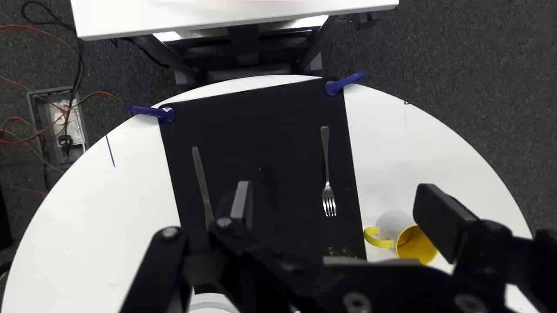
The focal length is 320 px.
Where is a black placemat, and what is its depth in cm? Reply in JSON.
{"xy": [252, 127], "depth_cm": 60.9}
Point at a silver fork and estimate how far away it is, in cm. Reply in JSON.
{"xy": [327, 194], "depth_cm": 62.8}
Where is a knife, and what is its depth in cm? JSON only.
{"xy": [198, 164], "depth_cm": 61.4}
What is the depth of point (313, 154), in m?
0.62
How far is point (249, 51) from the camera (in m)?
1.01
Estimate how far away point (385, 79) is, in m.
1.30
